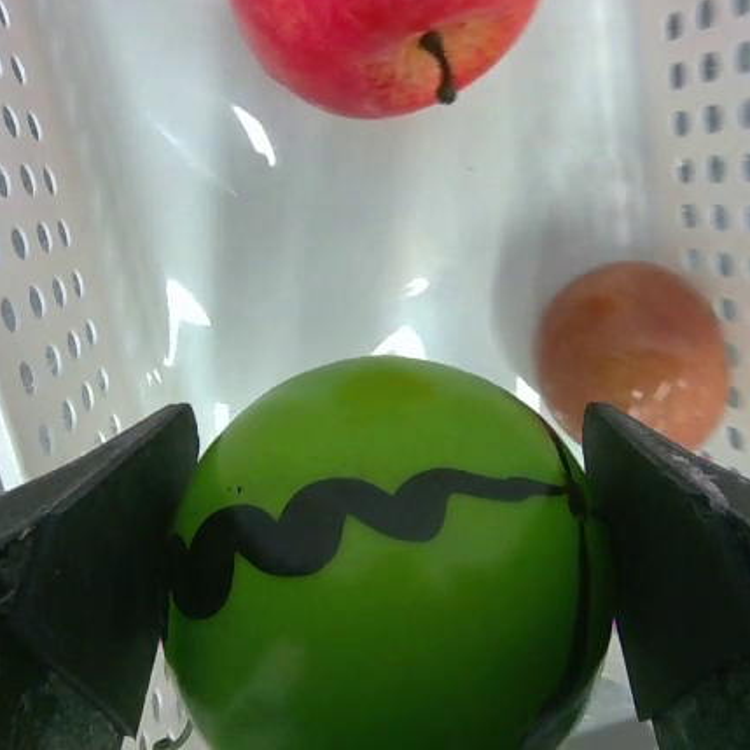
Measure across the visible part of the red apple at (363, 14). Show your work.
Real size ~ 7.4 cm
Endpoints: (236, 14), (532, 14)
Apparent size = 532 - 236 = 296 px
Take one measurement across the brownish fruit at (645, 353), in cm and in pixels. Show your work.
Real size ~ 5.7 cm
Endpoints: (535, 346), (729, 359)
Apparent size = sqrt((729 - 535)**2 + (359 - 346)**2) = 194 px
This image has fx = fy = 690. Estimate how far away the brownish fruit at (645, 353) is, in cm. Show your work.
Depth = focal length * real size / apparent size = 690 * 5.7 / 194 = 20.3 cm
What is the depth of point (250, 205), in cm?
22.0
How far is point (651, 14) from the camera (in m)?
0.220
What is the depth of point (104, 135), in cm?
20.8
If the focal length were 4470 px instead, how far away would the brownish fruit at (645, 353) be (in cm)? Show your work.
Depth = focal length * real size / apparent size = 4470 * 5.7 / 194 = 131.3 cm
